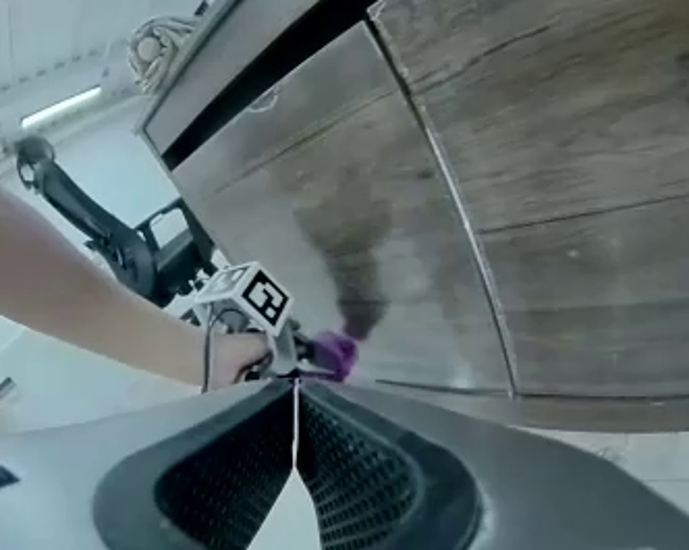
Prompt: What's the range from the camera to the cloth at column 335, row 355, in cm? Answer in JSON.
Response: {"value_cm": 42.1}

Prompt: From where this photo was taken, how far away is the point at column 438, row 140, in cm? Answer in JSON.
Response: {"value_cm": 22.3}

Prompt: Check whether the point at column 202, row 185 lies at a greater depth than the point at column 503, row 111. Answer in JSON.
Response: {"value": true}

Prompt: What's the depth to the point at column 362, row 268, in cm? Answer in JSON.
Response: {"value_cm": 36.2}

